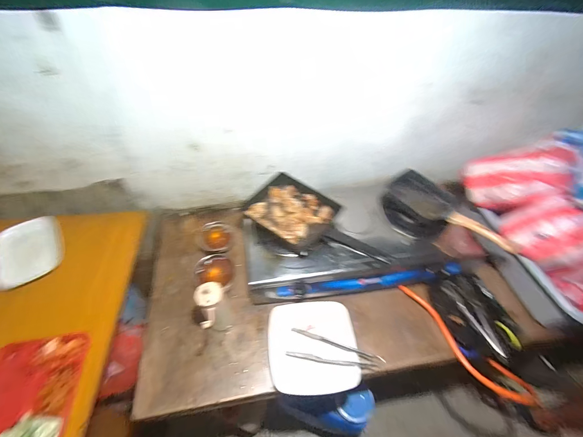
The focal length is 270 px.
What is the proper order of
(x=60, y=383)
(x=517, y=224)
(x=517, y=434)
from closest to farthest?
1. (x=60, y=383)
2. (x=517, y=224)
3. (x=517, y=434)

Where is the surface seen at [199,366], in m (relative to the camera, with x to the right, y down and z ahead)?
(-0.231, 0.370, 0.681)

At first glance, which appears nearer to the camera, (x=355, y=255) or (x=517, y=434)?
(x=355, y=255)

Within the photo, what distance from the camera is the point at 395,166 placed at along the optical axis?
0.970m

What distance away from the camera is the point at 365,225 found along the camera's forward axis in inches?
34.46

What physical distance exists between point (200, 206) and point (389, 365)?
772 millimetres

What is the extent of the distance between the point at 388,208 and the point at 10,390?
1044 mm

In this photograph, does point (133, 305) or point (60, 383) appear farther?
point (133, 305)

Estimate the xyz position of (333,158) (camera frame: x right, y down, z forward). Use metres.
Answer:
(0.154, -0.219, 0.988)

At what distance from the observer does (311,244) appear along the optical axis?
77.2 cm

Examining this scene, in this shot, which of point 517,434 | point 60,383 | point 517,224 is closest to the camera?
point 60,383

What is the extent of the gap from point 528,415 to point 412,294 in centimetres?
88.3

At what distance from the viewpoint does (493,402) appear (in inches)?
44.78

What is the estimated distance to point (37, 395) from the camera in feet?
1.775

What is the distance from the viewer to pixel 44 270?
2.531 feet

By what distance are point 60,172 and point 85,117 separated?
0.231m

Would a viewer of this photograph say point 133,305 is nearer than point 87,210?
No

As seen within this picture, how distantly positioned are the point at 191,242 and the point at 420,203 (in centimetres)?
75.6

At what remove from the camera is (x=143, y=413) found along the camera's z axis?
24.49 inches

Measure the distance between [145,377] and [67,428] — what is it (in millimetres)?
156

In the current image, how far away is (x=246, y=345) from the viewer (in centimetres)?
72.4

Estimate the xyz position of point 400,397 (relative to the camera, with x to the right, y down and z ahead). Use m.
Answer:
(0.498, 0.815, 1.243)

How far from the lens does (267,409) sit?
44.33 inches
